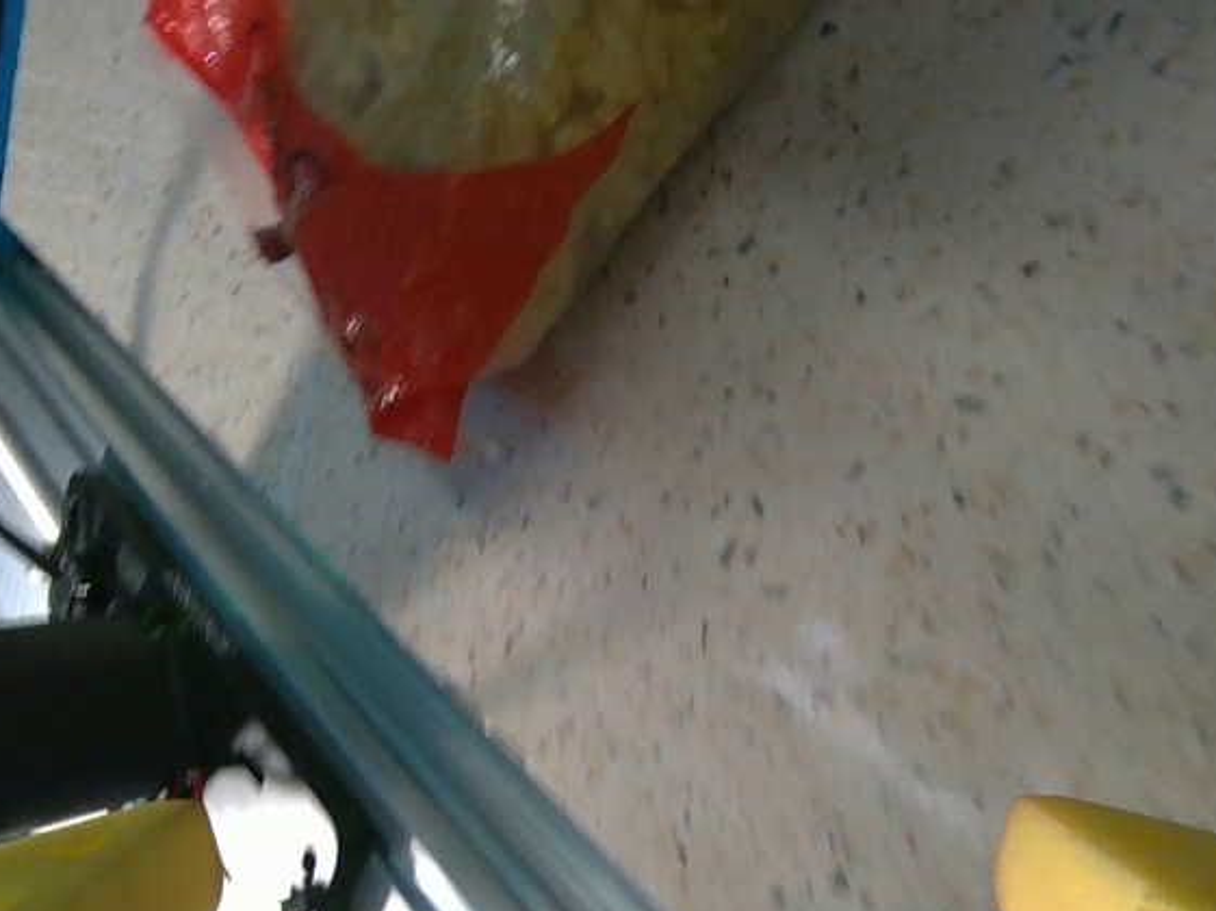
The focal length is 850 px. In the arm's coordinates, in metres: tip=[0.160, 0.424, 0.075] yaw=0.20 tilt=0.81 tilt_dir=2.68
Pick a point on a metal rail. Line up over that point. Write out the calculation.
Metal rail: pixel (76, 406)
Going straight down, the gripper lands at: (839, 737)
Gap right in the image ~ -0.321 m
Gap up in the image ~ 0.088 m
Image right, in the arm's axes = (cos(yaw), sin(yaw)) = (cos(0.20), sin(0.20)) = (0.980, 0.199)
Image up, in the arm's axes = (-sin(yaw), cos(yaw)) = (-0.199, 0.980)
Move = gap right * image right + gap up * image up = -0.321 * (0.980, 0.199) + 0.088 * (-0.199, 0.980) = (-0.332, 0.022) m
New position = tip + move = (0.160, 0.424) + (-0.332, 0.022) = (-0.172, 0.446) m
Length of the move = sqrt((-0.332)**2 + 0.022**2) = 0.333 m
Lined up to begin with (within 0.02 m)? 0.333 >= 0.02, so no
